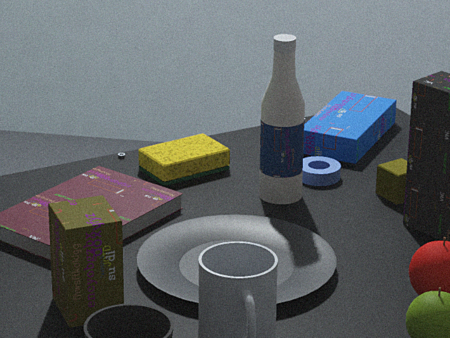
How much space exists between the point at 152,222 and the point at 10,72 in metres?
2.727

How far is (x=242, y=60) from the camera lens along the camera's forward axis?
4.305 m

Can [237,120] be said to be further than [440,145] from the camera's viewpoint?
Yes

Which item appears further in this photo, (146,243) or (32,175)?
(32,175)

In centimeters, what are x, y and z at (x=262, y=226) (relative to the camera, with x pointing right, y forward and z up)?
(4.9, 179.6, -7.5)

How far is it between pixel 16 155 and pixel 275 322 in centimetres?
290.5

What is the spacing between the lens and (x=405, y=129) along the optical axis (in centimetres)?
214.5

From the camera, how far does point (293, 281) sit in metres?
1.665

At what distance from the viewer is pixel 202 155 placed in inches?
77.11

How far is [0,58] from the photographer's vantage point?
444.2 cm

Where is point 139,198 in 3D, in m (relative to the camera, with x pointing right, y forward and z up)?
(-0.115, 1.845, -0.040)

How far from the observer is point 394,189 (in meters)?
1.883

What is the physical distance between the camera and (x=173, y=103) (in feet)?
14.448

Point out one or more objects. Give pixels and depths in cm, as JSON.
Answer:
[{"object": "bottle", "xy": [282, 128], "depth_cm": 184.2}, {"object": "sponge", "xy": [183, 159], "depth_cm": 194.4}]

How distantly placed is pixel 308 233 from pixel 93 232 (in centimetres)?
34.8

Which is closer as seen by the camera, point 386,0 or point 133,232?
point 133,232

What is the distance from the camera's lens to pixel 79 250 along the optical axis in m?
1.540

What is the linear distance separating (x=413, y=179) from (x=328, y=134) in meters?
0.253
